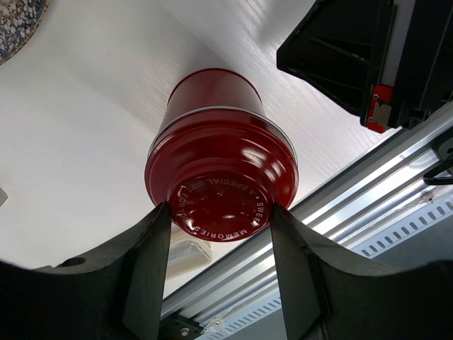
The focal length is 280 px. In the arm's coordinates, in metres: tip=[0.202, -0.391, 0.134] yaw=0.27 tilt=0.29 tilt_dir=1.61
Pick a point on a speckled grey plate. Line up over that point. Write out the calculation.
Speckled grey plate: at (21, 15)
Spot straight below the gripper: (224, 208)
Gap right in the image ≈ -0.132 m
Gap up in the image ≈ 0.083 m
Image right, in the arm's axes = (cos(yaw), sin(yaw)) = (cos(0.27), sin(0.27)) = (0.964, 0.267)
Image up, in the arm's axes = (-sin(yaw), cos(yaw)) = (-0.267, 0.964)
Move = gap right * image right + gap up * image up = -0.132 * (0.964, 0.267) + 0.083 * (-0.267, 0.964) = (-0.149, 0.045) m
New position = tip + move = (0.202, -0.391) + (-0.149, 0.045) = (0.053, -0.346) m
Distance to move = sqrt((-0.149)^2 + 0.045^2) = 0.156 m
Lined up to begin with (within 0.02 m)? 0.156 >= 0.02, so no
